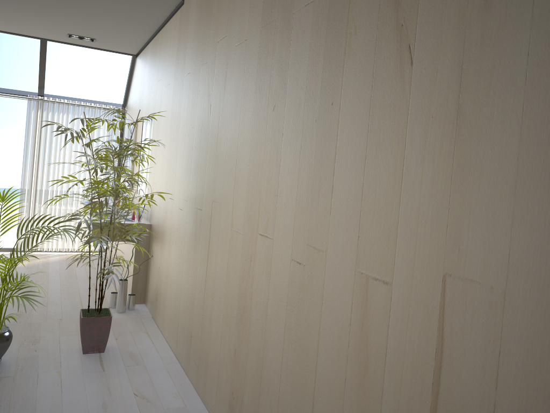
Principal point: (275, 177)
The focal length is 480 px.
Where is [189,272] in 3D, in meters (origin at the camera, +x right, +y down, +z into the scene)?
(-0.58, 0.65, 3.25)

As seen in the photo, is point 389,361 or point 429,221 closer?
point 429,221

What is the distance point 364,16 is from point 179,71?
2.65 metres

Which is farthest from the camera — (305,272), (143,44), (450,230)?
(143,44)

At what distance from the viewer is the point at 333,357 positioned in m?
1.60

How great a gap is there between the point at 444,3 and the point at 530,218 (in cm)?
61

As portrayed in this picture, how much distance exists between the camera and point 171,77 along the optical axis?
14.0 ft

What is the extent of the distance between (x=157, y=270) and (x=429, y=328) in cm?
331

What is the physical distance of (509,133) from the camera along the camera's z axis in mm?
1043

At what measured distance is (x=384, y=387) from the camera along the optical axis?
1.35 m

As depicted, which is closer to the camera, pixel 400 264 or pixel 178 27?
pixel 400 264

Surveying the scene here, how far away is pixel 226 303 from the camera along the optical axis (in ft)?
8.39

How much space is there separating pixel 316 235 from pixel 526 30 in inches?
38.7

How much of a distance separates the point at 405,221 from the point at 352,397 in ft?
1.96

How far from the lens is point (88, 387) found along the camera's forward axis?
112 inches

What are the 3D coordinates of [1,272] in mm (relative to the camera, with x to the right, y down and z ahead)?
(-1724, 594, 2995)

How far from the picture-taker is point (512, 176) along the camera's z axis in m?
1.03

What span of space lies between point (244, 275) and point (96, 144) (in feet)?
16.4

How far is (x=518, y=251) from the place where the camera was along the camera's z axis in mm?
1003

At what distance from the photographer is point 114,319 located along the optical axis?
4.08 meters

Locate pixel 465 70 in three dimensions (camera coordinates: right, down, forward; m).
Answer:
(0.47, -0.27, 1.17)

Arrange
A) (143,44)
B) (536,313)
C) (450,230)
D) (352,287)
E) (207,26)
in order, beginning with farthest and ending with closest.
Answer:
(143,44) > (207,26) > (352,287) > (450,230) > (536,313)

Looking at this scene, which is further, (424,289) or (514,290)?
(424,289)
